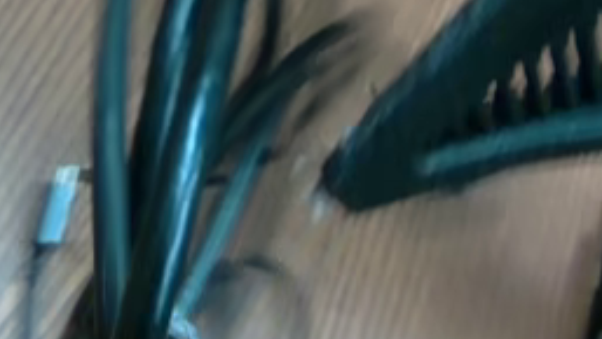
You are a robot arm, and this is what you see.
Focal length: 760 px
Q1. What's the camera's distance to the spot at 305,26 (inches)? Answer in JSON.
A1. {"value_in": 23}

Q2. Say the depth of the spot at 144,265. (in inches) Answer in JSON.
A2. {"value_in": 4}

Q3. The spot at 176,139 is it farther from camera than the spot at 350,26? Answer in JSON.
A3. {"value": false}

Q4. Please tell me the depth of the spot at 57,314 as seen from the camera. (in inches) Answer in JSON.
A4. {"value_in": 17}

